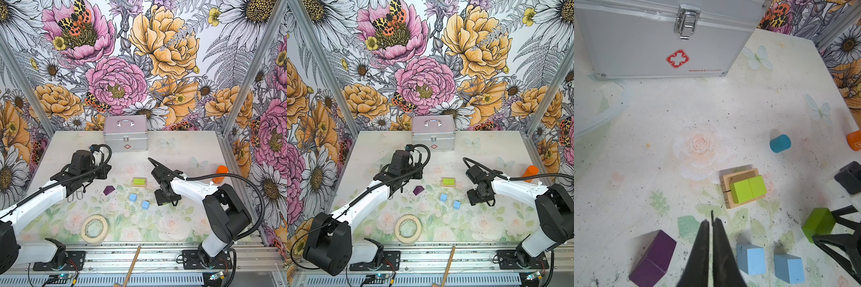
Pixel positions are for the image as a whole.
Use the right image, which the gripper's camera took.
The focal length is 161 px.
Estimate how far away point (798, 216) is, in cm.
32.0
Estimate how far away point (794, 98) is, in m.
0.452
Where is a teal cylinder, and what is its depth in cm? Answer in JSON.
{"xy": [780, 143], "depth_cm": 33.0}
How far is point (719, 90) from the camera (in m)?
0.354
